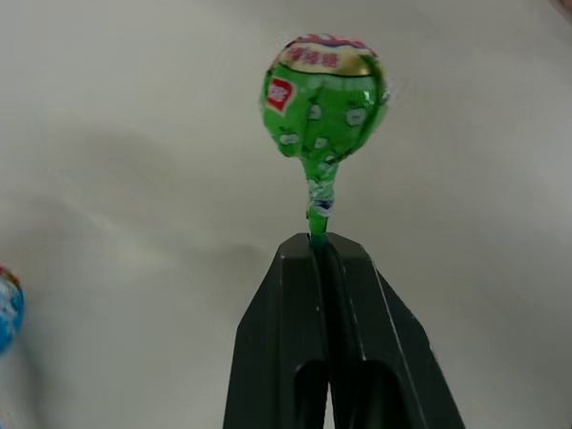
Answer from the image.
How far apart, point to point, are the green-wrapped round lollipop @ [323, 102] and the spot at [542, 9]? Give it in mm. About 174 mm apart.
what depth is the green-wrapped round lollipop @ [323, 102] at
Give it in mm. About 78 mm.
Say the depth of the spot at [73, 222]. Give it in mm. That's 115 mm.
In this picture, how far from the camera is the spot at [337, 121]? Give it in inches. Looks like 3 in.
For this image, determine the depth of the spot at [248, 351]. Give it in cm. About 6 cm from the camera.
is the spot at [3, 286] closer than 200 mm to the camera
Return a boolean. true
